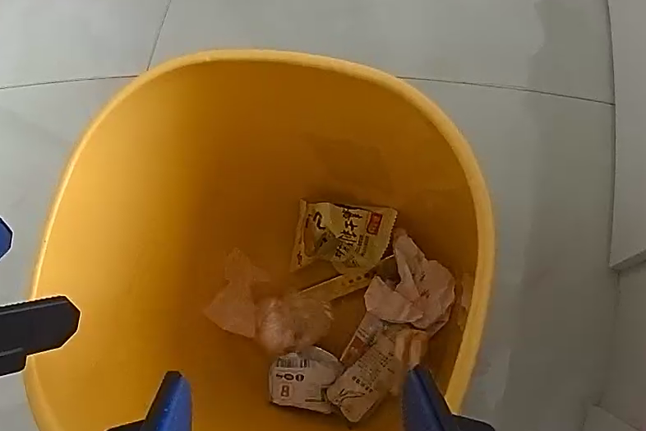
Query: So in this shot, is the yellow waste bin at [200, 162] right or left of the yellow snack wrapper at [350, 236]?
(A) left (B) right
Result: (A)
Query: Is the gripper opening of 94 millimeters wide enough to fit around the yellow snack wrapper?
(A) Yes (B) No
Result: (A)
